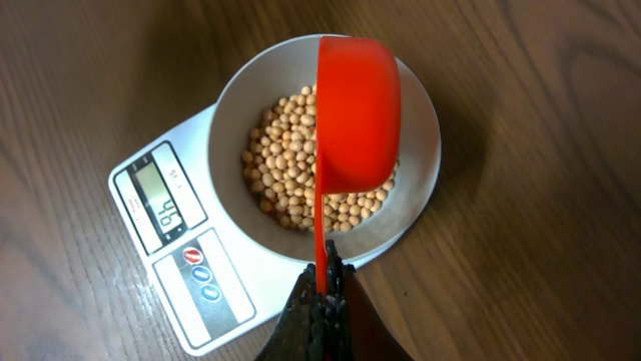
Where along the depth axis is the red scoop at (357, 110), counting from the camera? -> Roughly 100 mm.
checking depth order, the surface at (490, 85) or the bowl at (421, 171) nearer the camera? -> The bowl at (421, 171) is in front.
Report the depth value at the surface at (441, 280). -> That's 231 mm.
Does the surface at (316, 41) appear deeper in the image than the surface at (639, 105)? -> No.
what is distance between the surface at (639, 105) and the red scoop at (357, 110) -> Roughly 266 mm.
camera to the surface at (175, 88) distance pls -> It's about 266 mm away.
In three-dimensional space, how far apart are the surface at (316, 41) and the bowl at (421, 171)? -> Close to 89 mm.
